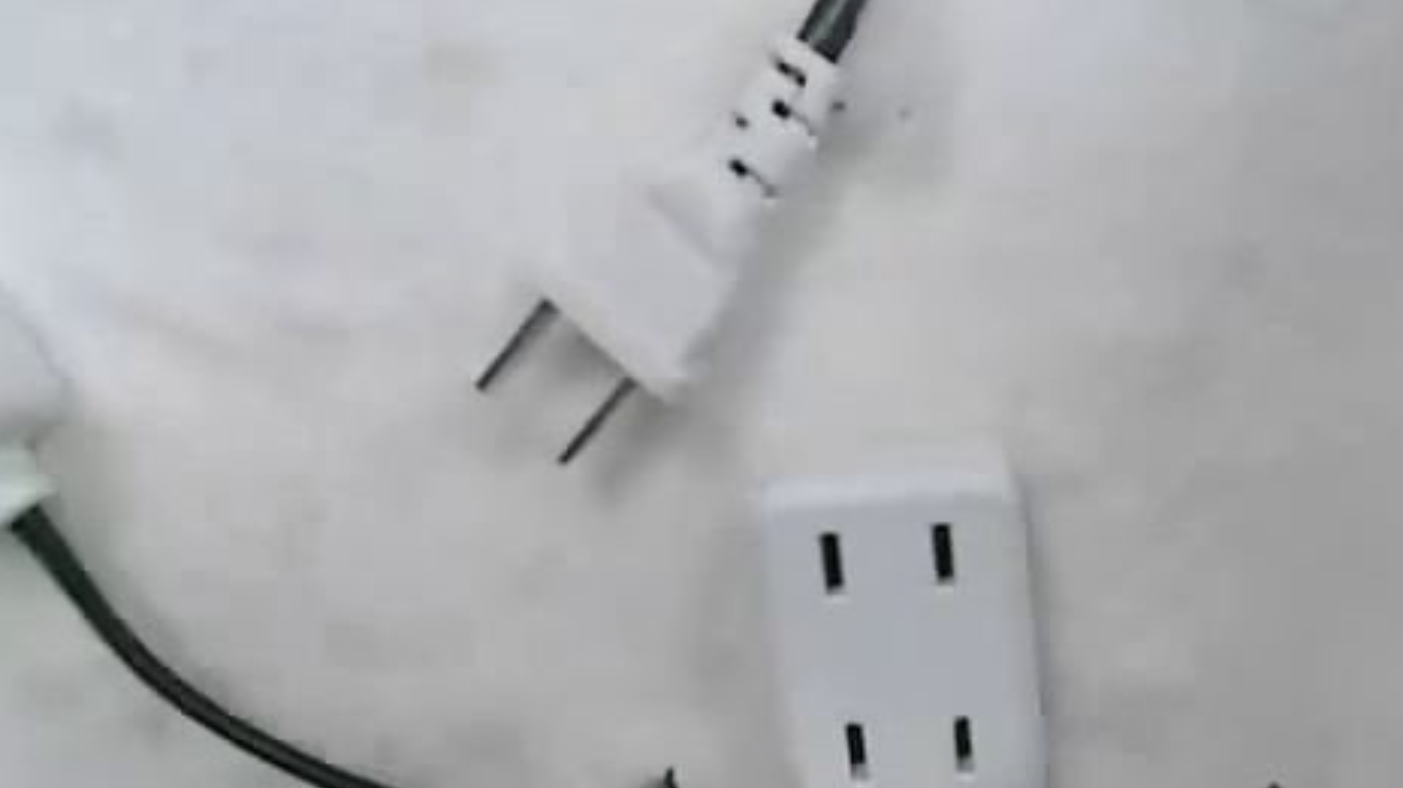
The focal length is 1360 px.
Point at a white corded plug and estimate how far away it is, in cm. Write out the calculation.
Position in the image: (644, 276)
Edge pixels: (599, 204), (738, 284)
Apparent size = sqrt((738 - 599)^2 + (284 - 204)^2) = 160 px
Real size ≈ 1.8 cm
Distance from the camera = focal length * real size / apparent size = 1360 * 1.8 / 160 = 15.3 cm
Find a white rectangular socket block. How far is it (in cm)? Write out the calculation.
Position in the image: (897, 572)
Edge pixels: (779, 690), (1037, 661)
Apparent size = sqrt((1037 - 779)^2 + (690 - 661)^2) = 260 px
Real size ≈ 3.1 cm
Distance from the camera = focal length * real size / apparent size = 1360 * 3.1 / 260 = 16.2 cm
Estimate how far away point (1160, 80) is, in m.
0.149
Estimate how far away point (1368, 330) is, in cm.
15.4
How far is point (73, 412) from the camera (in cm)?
17.7
